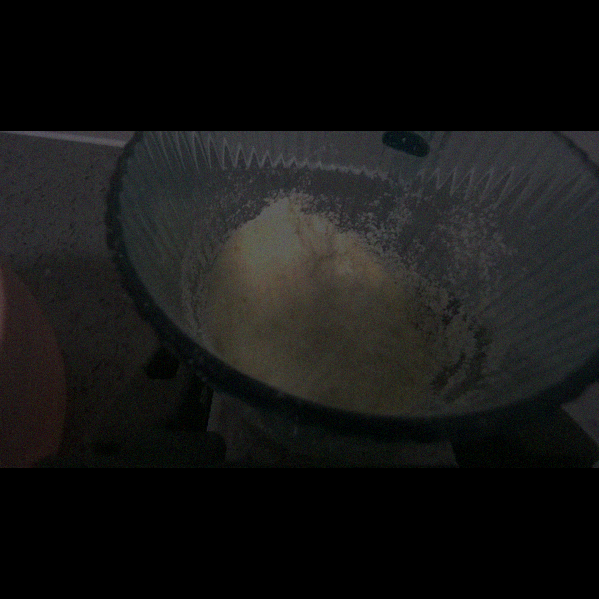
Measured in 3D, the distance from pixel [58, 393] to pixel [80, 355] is 4.9 cm.
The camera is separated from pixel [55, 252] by 16.9 cm.
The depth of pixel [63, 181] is 19.9 cm.
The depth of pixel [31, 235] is 17.5 cm.
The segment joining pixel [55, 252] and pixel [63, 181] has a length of 6.3 cm.
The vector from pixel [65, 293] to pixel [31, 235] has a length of 5.3 cm.
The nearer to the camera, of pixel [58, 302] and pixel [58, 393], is pixel [58, 393].
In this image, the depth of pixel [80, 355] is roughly 13.8 cm.
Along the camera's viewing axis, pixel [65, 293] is 15.5 cm out.
